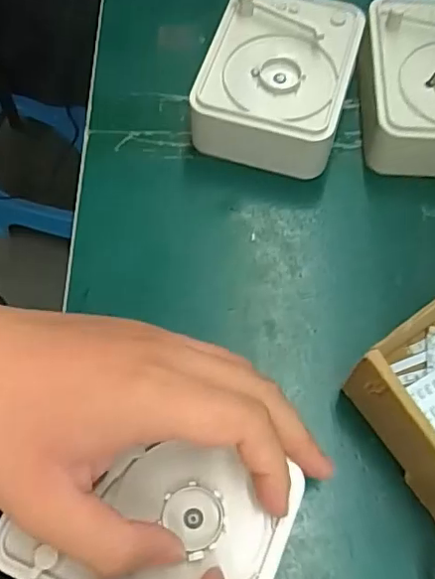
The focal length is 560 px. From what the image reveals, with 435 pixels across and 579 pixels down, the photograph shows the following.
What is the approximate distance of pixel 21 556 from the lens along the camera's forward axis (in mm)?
255

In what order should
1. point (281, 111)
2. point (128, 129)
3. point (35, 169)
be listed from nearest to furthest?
point (281, 111) < point (128, 129) < point (35, 169)

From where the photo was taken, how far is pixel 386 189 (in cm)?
38.9

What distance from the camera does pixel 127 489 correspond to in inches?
10.84

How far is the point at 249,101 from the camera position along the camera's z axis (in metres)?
0.365

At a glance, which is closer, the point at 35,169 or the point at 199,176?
the point at 199,176

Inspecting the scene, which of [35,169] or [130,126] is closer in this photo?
[130,126]

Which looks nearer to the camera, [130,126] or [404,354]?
[404,354]

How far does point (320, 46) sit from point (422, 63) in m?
0.069

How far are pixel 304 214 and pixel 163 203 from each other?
97 mm

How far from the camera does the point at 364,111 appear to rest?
393 mm

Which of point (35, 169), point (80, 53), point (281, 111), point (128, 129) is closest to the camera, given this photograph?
point (281, 111)

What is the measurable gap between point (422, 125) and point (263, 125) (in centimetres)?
10.1

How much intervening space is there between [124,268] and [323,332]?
13.6 centimetres

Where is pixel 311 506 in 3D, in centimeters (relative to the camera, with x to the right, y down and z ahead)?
(5.1, 11.9, 30.2)

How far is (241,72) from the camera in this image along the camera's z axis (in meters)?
0.373

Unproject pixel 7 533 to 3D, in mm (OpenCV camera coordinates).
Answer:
(-96, 112, 259)

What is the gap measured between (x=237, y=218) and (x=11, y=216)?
2.593ft

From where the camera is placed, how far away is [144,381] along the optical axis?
0.224 meters

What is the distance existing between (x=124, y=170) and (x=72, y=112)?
41.5 cm

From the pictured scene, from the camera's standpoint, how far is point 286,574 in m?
0.288

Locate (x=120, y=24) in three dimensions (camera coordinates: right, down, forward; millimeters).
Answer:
(-77, -211, 457)

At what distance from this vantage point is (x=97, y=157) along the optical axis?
1.326 feet
